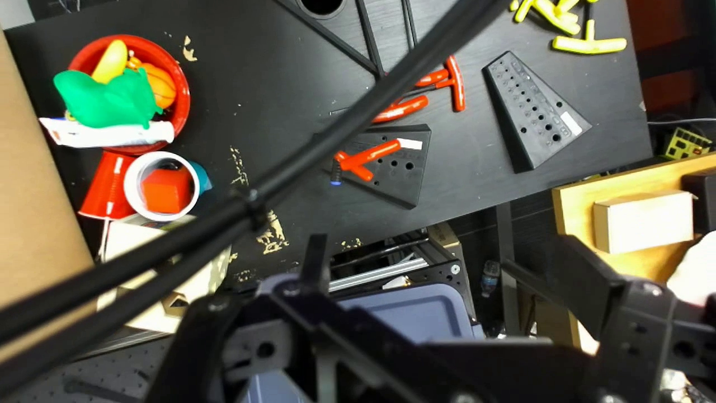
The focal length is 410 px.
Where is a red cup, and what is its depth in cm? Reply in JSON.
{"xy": [110, 184], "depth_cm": 61.8}
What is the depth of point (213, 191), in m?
0.702
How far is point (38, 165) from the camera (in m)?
0.618
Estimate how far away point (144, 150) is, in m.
0.625
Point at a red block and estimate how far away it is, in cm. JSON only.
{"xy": [166, 191], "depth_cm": 56.7}
